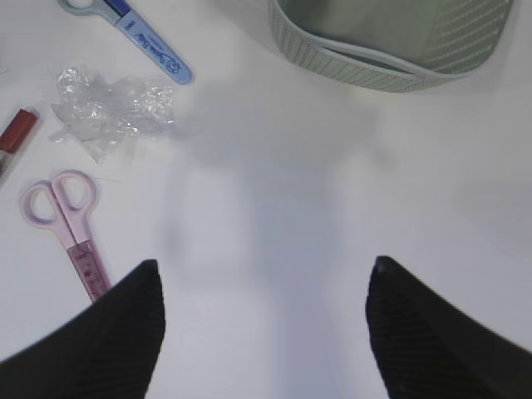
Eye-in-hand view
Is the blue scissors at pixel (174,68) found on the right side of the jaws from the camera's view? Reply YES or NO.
NO
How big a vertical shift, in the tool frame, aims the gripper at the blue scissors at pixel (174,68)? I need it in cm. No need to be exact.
2 up
